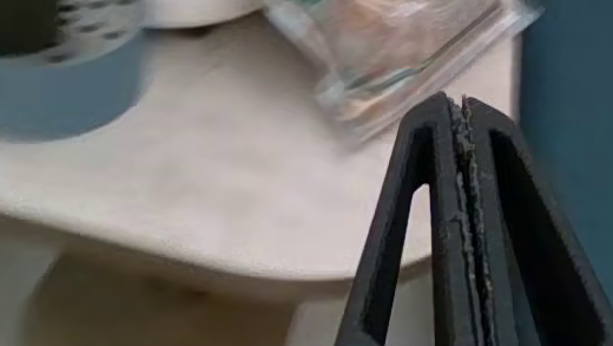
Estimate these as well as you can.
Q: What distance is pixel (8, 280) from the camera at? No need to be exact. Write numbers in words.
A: One hundred fifteen centimetres
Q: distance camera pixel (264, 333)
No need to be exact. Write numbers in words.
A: One hundred thirteen centimetres
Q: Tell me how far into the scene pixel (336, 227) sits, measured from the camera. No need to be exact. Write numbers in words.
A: Forty-one centimetres
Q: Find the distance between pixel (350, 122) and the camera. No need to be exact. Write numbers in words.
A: Forty-five centimetres
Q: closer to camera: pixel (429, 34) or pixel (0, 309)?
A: Pixel (429, 34)
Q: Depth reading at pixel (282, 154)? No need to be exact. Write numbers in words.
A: Forty-five centimetres
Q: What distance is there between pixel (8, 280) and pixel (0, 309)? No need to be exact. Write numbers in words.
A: Five centimetres
